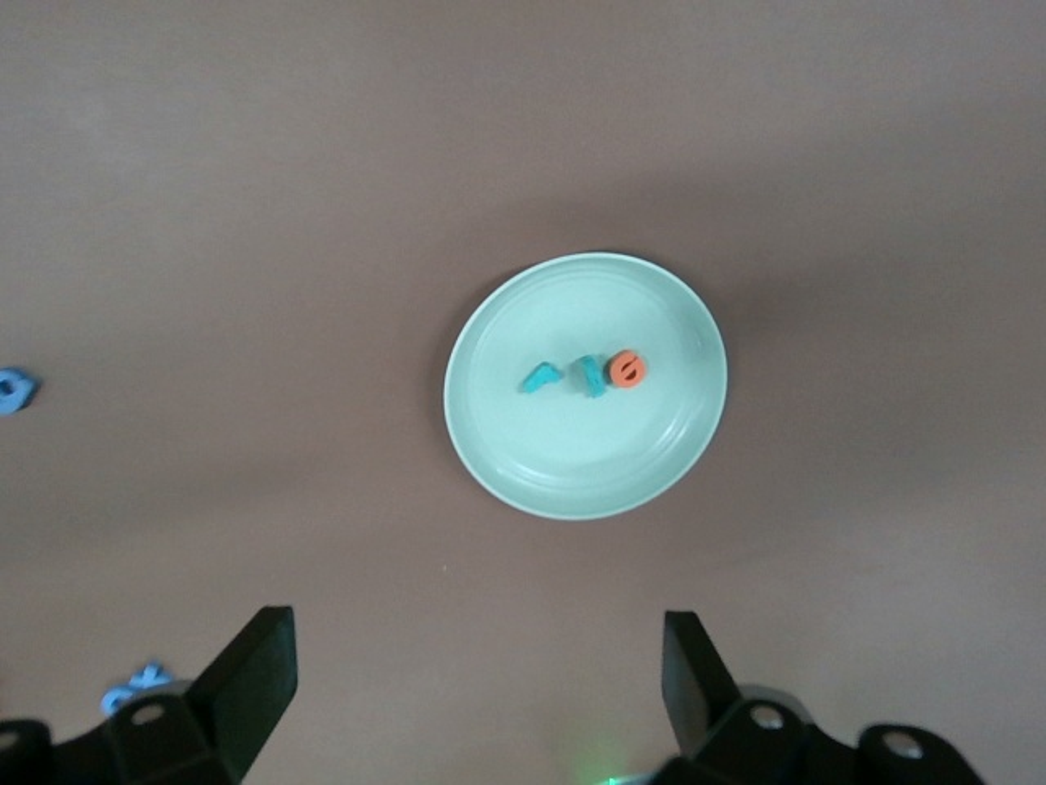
**What distance is the blue plate at column 564, row 453 from the camera at?**
18.8in

**To pick up the blue plate at column 564, row 453, how wide is it across?**
7.8in

